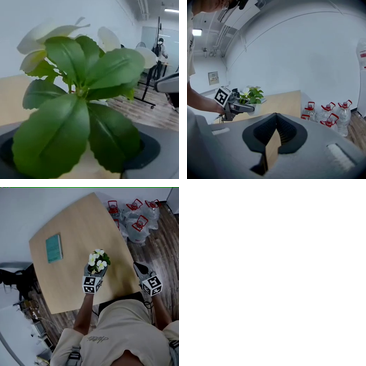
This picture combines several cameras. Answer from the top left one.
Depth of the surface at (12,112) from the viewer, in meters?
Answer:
0.277 meters, roughly.
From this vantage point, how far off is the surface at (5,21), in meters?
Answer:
It's about 0.389 meters away.
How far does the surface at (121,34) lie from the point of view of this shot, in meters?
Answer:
Roughly 2.388 meters.
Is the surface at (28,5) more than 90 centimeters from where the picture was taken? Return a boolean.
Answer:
false
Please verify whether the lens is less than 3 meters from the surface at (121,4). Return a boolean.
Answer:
true
